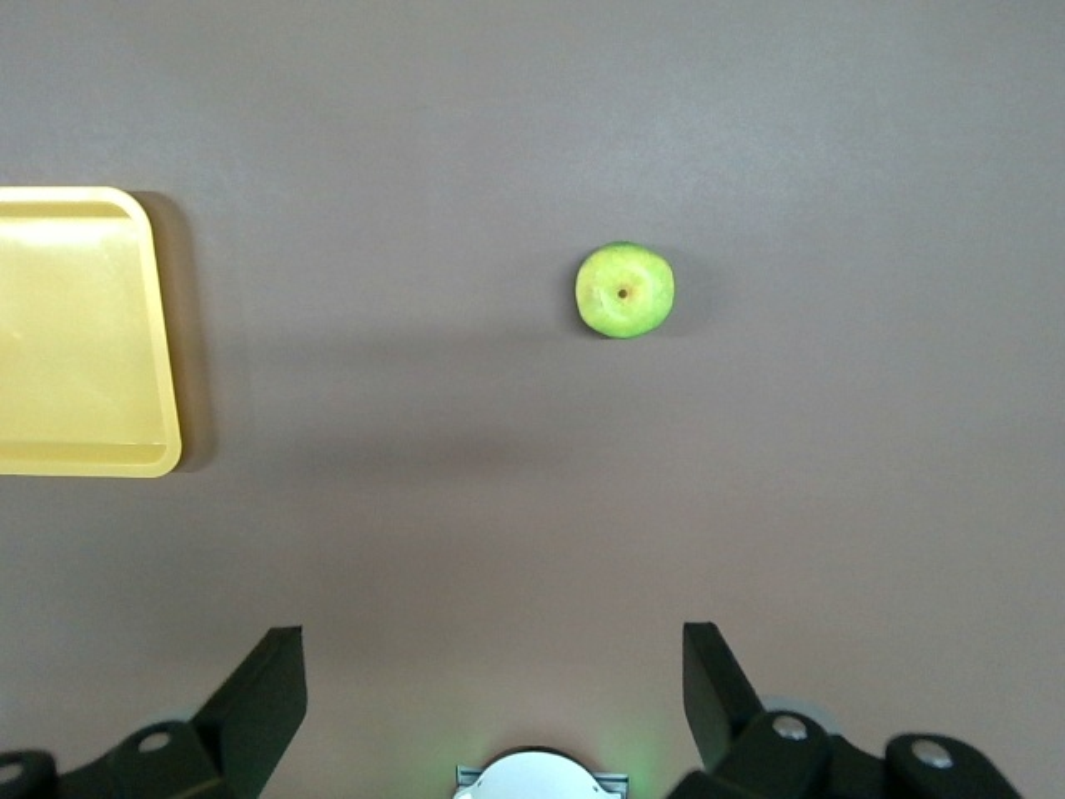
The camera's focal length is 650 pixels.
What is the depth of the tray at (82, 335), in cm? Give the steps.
Actual span ≈ 26.4 cm
Opposite edges: (91, 187), (91, 475)
Apparent span = 475 - 187 = 288 px
Distance from the camera = focal length · actual span / apparent span = 650 · 26.4 / 288 = 59.6 cm
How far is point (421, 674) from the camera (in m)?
0.678
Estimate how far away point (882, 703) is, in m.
0.644
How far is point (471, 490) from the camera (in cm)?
61.9
